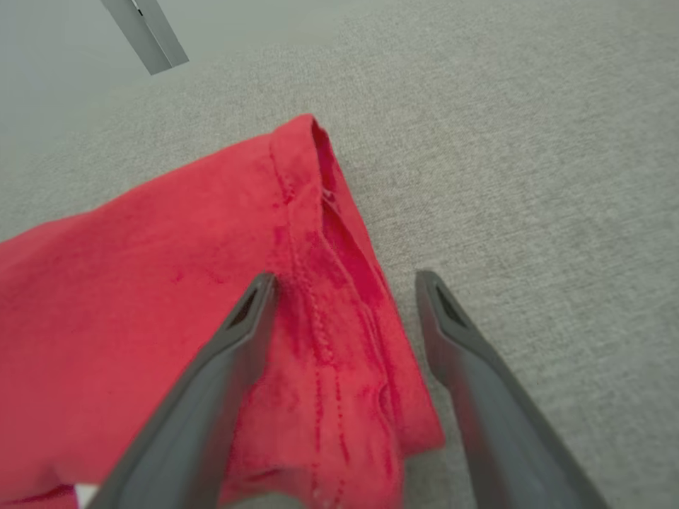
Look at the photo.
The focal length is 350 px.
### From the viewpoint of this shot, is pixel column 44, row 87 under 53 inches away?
yes

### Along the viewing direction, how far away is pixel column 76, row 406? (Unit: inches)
3.8 inches

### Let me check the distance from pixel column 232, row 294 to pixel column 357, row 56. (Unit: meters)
0.177 meters

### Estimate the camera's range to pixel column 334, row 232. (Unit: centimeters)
10.9 centimeters

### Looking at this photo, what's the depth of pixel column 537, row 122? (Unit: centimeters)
14.4 centimeters

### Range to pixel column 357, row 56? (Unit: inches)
8.4 inches

